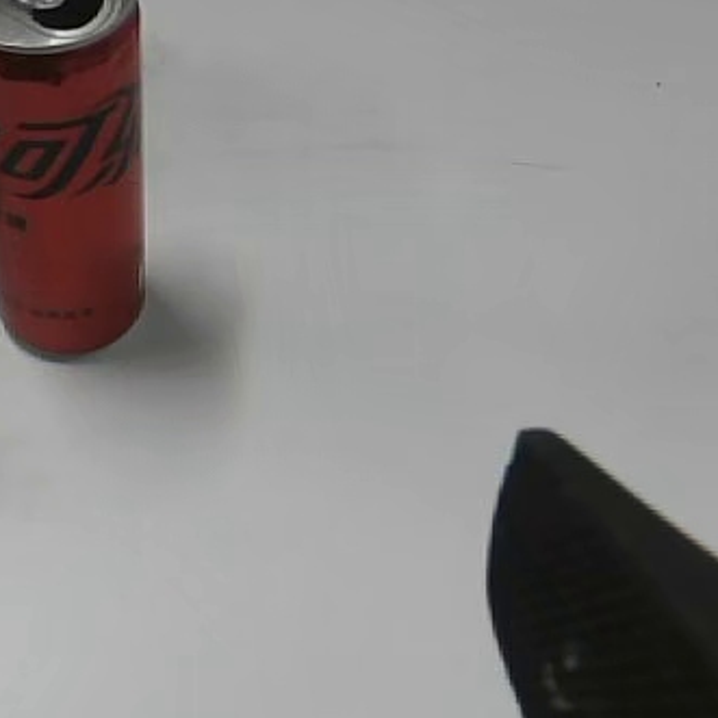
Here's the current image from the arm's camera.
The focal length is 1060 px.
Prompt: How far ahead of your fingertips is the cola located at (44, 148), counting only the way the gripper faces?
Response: ~18.8 cm

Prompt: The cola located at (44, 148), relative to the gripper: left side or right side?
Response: left

